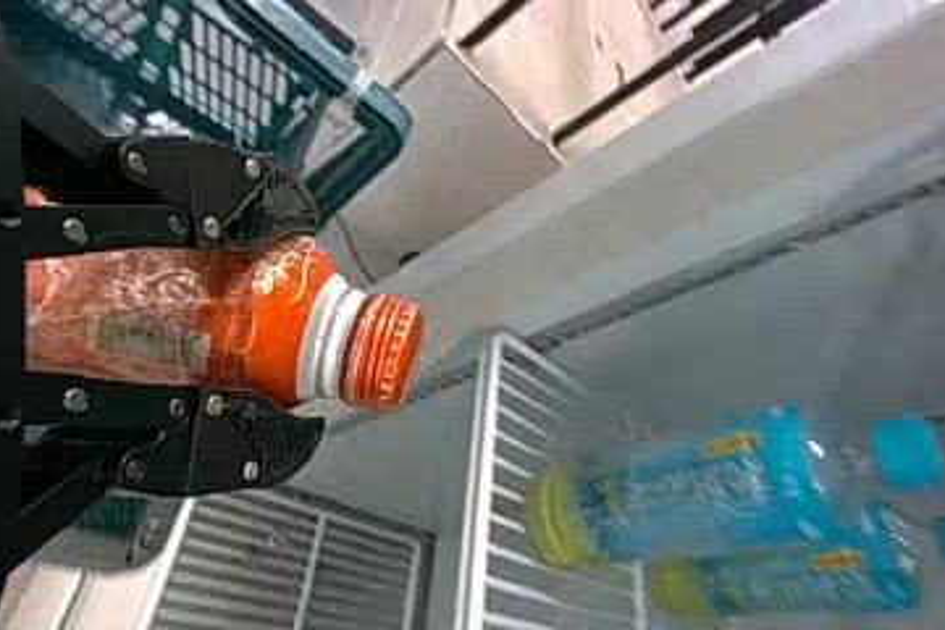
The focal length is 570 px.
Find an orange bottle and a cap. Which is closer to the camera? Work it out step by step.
Orange bottle: pixel (250, 321), depth ≈ 14.5 cm
Cap: pixel (909, 447), depth ≈ 24.1 cm
Compare the depths: 14.5 < 24.1
Answer: orange bottle
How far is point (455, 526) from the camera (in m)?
0.81
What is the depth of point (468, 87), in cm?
104.7
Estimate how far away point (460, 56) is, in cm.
100.7
